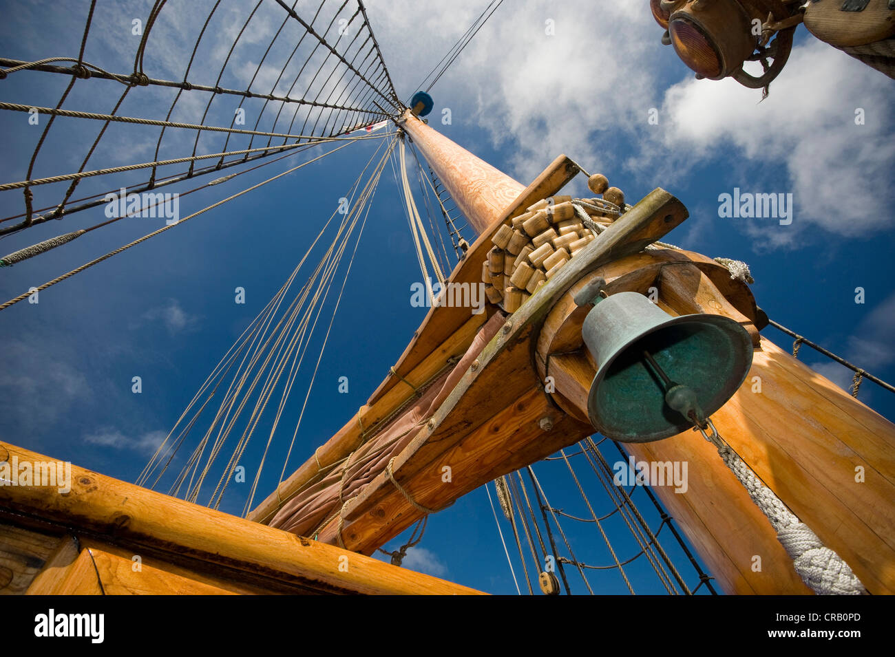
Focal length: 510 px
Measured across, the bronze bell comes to 22 centimeters.
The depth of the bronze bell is 72 centimeters.
